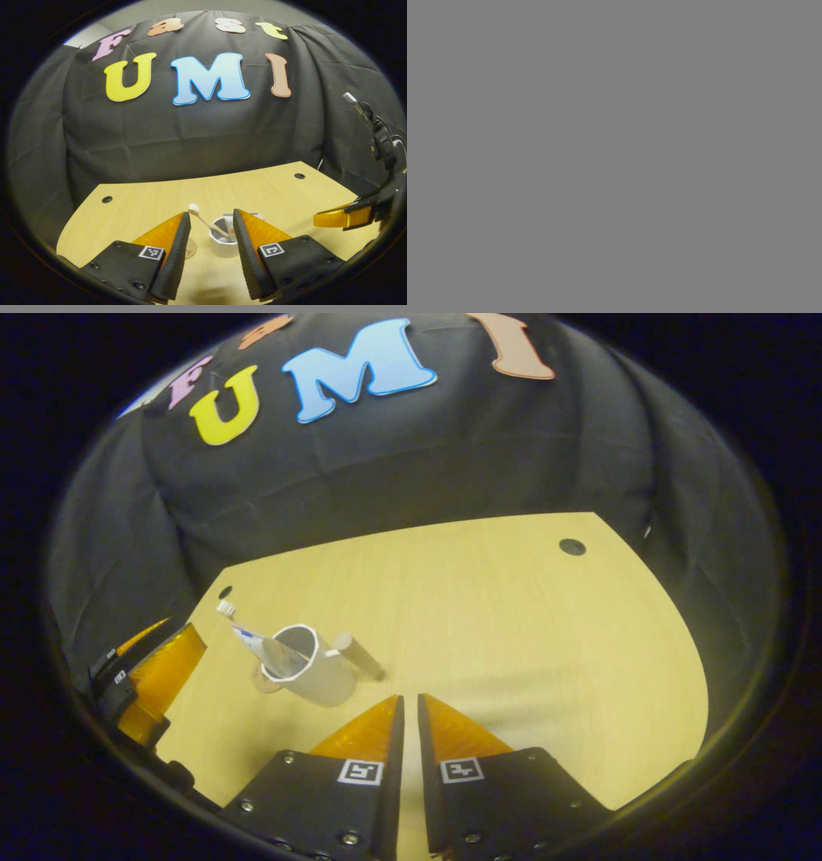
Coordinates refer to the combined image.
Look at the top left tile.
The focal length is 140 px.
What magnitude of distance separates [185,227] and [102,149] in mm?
790

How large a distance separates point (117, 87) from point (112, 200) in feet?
2.18

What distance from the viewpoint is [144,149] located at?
2.176ft

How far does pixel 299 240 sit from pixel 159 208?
47.2 cm

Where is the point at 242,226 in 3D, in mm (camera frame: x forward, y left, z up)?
(101, -34, -75)

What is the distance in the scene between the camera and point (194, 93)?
613mm

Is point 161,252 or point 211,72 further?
point 211,72

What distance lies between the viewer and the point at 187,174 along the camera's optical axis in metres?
0.71

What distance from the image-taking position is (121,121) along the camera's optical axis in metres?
0.62

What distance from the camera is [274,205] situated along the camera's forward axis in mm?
397

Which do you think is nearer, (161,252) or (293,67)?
(161,252)

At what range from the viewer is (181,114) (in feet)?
2.10

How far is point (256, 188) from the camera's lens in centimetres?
51.2

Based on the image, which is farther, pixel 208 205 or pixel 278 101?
pixel 278 101

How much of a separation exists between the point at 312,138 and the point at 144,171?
3.492ft

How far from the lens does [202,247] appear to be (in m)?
0.27

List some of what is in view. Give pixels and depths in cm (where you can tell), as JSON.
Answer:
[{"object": "wooden desktop", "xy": [140, 207], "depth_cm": 43.4}, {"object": "round brown coaster", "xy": [191, 249], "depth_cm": 26.8}, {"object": "toothbrush", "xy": [204, 219]}, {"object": "white cup", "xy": [222, 245], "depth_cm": 20.4}]

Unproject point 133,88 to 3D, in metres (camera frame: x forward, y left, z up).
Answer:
(0.574, 0.368, 0.383)
